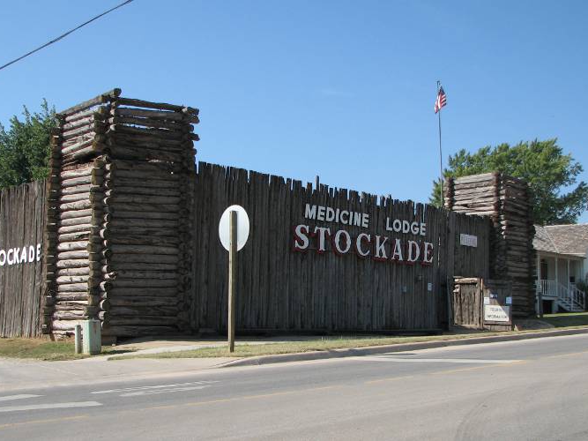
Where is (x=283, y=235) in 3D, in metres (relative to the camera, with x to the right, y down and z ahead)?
(-0.34, 0.49, 22.03)

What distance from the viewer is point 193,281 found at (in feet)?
64.5

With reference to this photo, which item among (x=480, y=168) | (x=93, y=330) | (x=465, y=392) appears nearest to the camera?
(x=465, y=392)

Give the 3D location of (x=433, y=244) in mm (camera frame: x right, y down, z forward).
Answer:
(5495, 957, 27592)

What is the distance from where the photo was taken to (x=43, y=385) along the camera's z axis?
11666 millimetres

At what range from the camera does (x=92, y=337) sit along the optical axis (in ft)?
54.0

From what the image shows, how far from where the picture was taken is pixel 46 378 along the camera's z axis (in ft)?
41.5

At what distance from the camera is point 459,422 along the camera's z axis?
768 cm

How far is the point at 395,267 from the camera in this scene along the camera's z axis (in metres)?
25.9

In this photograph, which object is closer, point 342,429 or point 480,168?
point 342,429

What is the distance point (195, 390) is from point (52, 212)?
11.3 metres

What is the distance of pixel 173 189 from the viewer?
1939 cm

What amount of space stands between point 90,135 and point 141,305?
4.98 meters

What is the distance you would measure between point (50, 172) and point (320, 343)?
372 inches

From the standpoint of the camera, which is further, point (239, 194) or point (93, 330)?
point (239, 194)

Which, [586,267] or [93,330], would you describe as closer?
[93,330]

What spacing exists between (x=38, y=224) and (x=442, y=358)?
1299cm

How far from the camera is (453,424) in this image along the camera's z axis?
755 centimetres

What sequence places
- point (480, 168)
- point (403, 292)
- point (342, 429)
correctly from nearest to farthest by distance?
point (342, 429)
point (403, 292)
point (480, 168)

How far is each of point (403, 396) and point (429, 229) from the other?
18.6m

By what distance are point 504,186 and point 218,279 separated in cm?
1588

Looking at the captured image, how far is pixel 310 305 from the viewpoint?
74.4ft

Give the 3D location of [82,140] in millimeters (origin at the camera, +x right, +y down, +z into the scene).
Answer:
(-5985, -2257, 19671)
